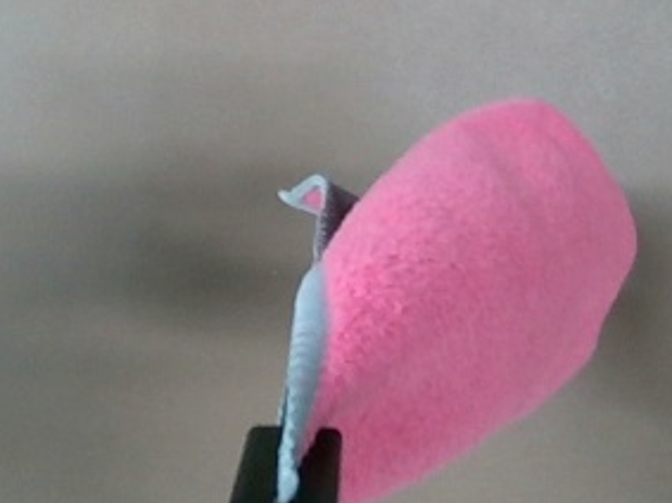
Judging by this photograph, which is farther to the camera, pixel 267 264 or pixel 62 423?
pixel 62 423

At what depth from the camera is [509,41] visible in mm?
516

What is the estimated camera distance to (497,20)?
20.40 inches

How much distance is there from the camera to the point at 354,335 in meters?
0.170

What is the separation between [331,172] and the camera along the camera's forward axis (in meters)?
0.565

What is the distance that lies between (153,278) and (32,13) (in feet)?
0.707

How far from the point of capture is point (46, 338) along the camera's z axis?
0.661 m

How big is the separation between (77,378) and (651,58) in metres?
0.432

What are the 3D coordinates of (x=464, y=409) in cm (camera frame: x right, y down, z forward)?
(2.7, 3.2, 19.4)

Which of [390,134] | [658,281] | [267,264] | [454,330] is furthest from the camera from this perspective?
[267,264]

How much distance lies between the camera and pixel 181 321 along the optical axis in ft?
2.017

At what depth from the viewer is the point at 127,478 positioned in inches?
25.13

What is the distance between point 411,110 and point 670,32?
0.500 feet

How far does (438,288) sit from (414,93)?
14.70 inches

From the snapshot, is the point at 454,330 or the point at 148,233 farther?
the point at 148,233

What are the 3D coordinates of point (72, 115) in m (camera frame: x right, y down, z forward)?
(-0.185, -0.096, 0.643)

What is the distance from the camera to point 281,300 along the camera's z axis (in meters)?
0.584

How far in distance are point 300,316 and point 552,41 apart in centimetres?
38.3

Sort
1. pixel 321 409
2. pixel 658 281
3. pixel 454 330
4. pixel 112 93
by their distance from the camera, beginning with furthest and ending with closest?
1. pixel 112 93
2. pixel 658 281
3. pixel 454 330
4. pixel 321 409

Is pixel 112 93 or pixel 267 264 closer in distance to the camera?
pixel 267 264

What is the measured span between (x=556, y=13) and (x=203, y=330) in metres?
0.299

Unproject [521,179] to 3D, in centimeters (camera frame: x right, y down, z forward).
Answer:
(4.3, -1.7, 21.3)

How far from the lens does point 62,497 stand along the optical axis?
26.05 inches
